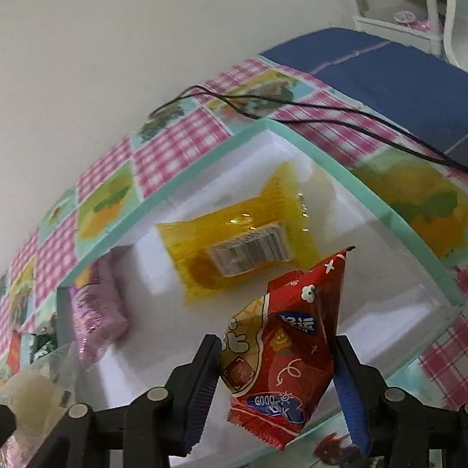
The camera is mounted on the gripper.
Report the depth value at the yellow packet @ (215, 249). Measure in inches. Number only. 6.4
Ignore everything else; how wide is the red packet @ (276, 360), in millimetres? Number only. 42
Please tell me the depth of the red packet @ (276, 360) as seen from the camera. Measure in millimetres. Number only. 100
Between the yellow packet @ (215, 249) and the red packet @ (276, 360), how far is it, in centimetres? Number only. 8.4
